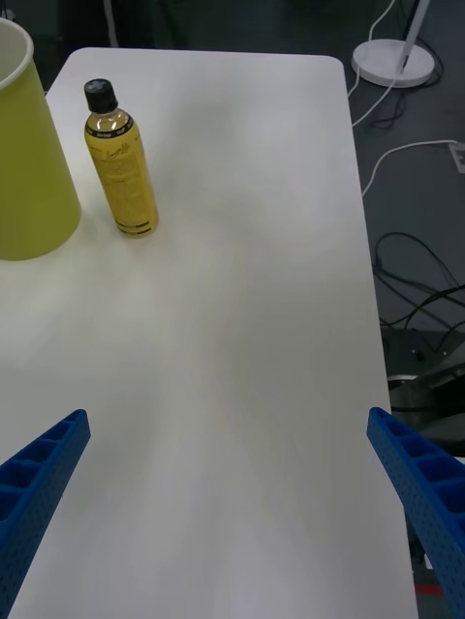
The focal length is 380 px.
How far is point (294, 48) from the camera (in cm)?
234.2
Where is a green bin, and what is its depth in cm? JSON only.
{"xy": [30, 164], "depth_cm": 44.0}
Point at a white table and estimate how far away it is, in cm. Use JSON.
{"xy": [233, 319], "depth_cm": 47.9}
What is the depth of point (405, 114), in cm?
204.3
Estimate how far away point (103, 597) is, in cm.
34.4
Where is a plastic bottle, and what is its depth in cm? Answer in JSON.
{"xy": [121, 160], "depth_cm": 44.4}
